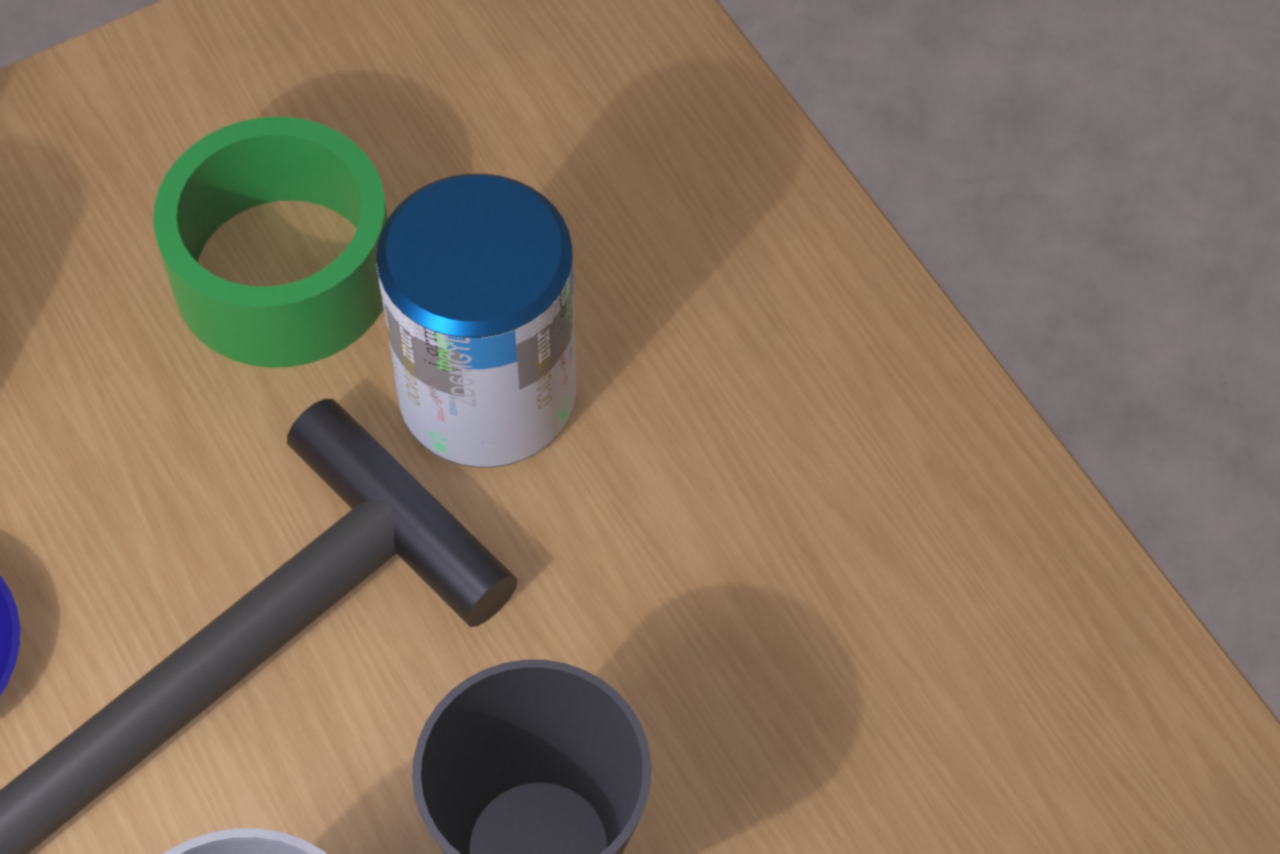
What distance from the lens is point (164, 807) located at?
851mm

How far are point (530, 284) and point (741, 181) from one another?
0.19 metres

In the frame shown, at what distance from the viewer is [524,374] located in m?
0.86

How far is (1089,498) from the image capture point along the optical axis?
3.019 feet

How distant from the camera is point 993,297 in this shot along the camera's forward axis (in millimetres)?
1864

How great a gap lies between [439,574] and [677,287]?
6.96 inches

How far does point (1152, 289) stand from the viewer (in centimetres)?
187.0

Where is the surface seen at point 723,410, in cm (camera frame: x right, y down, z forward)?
(3.5, -0.7, 93.8)

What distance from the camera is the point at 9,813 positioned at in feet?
2.70

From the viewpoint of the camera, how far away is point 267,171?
967mm

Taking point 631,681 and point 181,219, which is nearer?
point 631,681

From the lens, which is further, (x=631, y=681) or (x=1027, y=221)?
(x=1027, y=221)

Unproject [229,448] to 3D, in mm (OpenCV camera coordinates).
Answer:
(-169, 9, 927)

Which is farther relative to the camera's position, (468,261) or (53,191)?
(53,191)

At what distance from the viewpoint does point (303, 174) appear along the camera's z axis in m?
0.97

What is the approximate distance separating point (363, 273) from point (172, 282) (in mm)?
80

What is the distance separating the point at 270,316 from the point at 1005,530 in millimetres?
310

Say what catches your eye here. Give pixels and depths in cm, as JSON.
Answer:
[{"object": "can", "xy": [480, 317], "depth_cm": 83.0}]
